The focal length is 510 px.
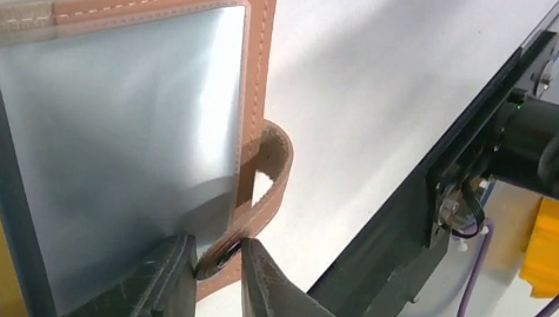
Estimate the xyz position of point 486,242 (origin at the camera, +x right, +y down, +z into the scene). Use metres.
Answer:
(0.205, 0.084, 0.525)

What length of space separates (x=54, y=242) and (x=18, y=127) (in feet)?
0.098

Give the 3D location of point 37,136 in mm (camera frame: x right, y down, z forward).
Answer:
(-50, -5, 101)

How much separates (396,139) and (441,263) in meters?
0.203

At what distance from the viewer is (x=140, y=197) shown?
0.129 m

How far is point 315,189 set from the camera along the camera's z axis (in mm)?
214

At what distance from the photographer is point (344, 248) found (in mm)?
260

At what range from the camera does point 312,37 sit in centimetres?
17.3

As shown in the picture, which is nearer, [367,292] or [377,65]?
[377,65]

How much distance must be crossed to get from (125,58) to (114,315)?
2.28 inches

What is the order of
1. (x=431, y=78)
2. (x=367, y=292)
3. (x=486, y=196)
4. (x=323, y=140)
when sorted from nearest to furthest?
(x=323, y=140) < (x=431, y=78) < (x=367, y=292) < (x=486, y=196)

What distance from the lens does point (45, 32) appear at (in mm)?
97

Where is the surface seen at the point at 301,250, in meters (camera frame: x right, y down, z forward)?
(0.009, 0.040, 0.224)

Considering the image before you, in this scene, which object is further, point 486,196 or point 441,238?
point 486,196

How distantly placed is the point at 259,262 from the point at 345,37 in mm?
105

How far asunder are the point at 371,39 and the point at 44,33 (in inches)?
5.40

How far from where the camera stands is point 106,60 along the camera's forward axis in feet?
0.359

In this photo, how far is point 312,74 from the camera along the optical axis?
181mm

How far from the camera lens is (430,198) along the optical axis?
1.081ft

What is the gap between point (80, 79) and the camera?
0.346 feet

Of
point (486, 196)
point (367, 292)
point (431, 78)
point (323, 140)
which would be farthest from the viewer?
point (486, 196)

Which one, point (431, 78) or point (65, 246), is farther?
point (431, 78)

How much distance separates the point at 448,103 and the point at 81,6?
0.799ft
